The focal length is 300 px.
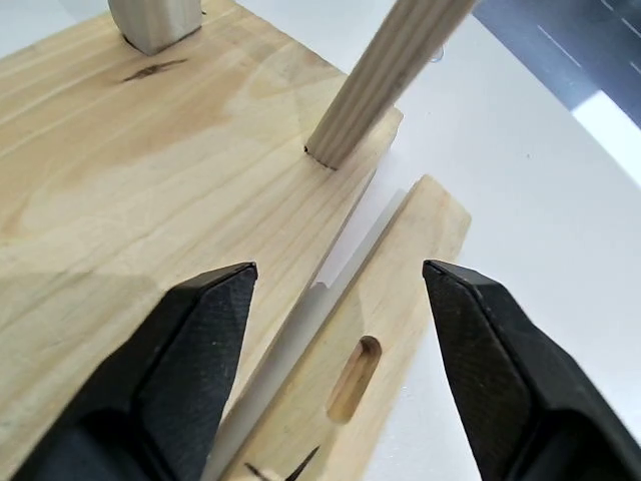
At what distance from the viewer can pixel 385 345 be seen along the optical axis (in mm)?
122

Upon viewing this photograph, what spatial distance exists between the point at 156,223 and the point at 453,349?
111mm

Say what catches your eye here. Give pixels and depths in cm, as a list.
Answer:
- loose leg (401, 301): 13.4 cm

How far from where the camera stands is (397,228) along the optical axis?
154 mm

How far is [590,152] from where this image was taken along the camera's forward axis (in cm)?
28.9

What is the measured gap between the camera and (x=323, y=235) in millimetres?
138

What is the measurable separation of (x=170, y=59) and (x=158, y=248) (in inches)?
4.02

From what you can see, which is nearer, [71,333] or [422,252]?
[71,333]

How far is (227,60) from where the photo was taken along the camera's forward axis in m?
0.162

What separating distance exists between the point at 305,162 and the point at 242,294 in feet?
0.272

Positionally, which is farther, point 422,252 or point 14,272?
point 422,252

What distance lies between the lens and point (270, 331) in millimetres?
115

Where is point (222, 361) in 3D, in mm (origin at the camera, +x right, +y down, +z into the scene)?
(-29, 28, 81)

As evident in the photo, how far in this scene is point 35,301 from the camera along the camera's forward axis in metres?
0.096

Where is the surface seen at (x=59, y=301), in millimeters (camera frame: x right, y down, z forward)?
(-88, 15, 98)

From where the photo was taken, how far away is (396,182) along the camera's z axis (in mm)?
191
